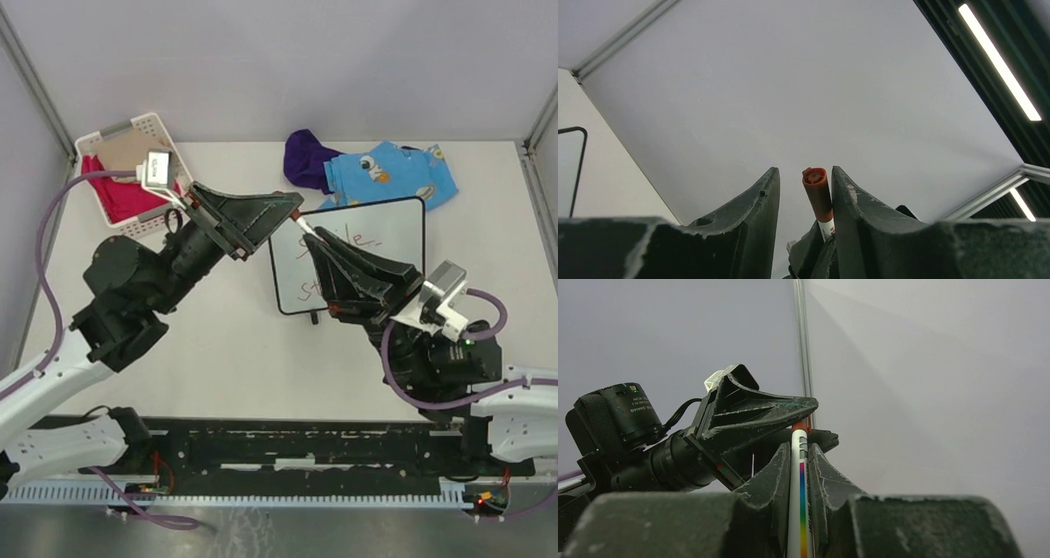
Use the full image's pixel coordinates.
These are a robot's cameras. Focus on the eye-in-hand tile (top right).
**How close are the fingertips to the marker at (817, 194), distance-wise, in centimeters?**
Estimated at 2.8 centimeters.

